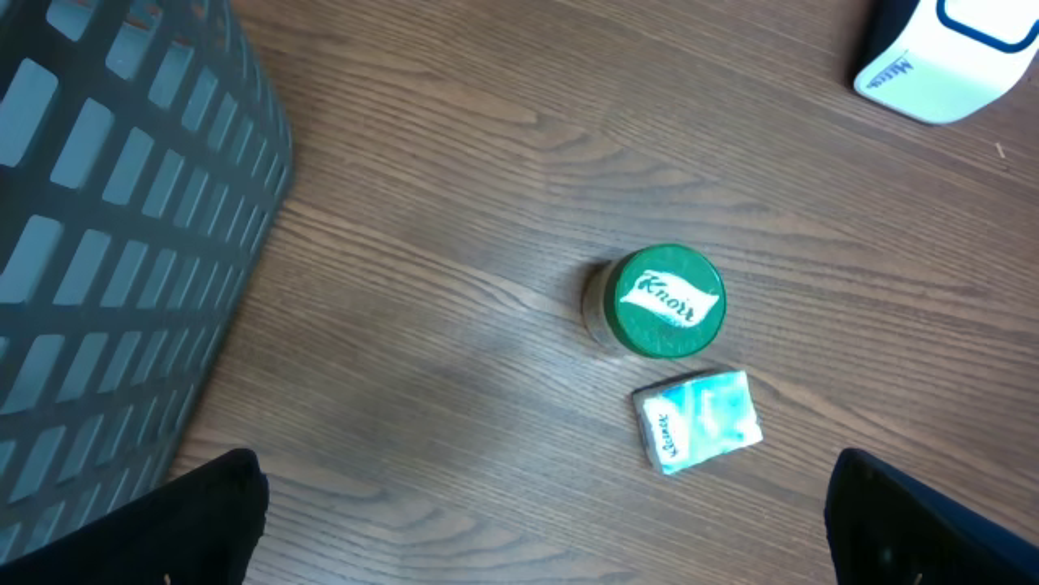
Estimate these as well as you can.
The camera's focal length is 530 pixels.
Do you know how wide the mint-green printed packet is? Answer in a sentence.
The span of the mint-green printed packet from edge to edge is 5.3cm.
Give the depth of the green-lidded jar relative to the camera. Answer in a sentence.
Relative to the camera, the green-lidded jar sits at a depth of 29.4cm.
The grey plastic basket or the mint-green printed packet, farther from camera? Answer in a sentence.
Looking at the grey plastic basket and the mint-green printed packet, the one further back is the mint-green printed packet.
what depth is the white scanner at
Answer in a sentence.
The distance between the lens and the white scanner is 35.2cm.
